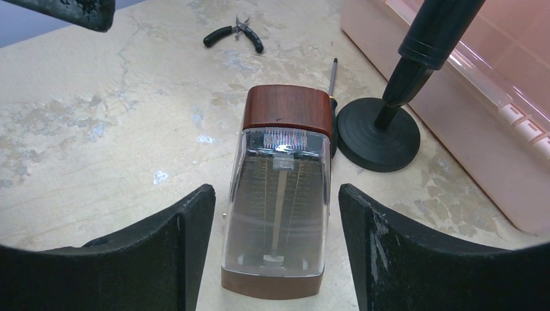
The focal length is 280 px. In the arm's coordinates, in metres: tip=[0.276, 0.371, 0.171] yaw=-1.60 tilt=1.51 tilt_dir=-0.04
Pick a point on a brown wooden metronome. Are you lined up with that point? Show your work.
Brown wooden metronome: pixel (279, 194)
Spot straight below the gripper: (277, 188)
Gap right in the picture ~ 0.000 m
Gap up in the picture ~ -0.013 m
Picture right, in the arm's axes = (cos(yaw), sin(yaw)) = (cos(-1.60), sin(-1.60)) = (-0.029, -1.000)
Picture up, in the arm's axes = (-sin(yaw), cos(yaw)) = (1.000, -0.029)
Move = gap right * picture right + gap up * picture up = 0.000 * (-0.029, -1.000) + (-0.013) * (1.000, -0.029) = (-0.013, 0.000) m
Target = tip + move = (0.276, 0.371) + (-0.013, 0.000) = (0.263, 0.371) m
Distance to move = sqrt((-0.013)**2 + 0.000**2) = 0.013 m
Lined up (within 0.02 m)? 0.013 < 0.02, so yes
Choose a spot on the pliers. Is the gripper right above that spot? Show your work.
Pliers: pixel (241, 28)
Spot straight below the gripper: (277, 188)
Gap right in the picture ~ -0.055 m
Gap up in the picture ~ 0.364 m
Picture right, in the arm's axes = (cos(yaw), sin(yaw)) = (cos(-1.60), sin(-1.60)) = (-0.029, -1.000)
Picture up, in the arm's axes = (-sin(yaw), cos(yaw)) = (1.000, -0.029)
Move = gap right * picture right + gap up * picture up = -0.055 * (-0.029, -1.000) + 0.364 * (1.000, -0.029) = (0.366, 0.044) m
Target = tip + move = (0.276, 0.371) + (0.366, 0.044) = (0.642, 0.415) m
Distance to move = sqrt(0.366**2 + 0.044**2) = 0.369 m
Lined up (within 0.02 m)? 0.369 >= 0.02, so no
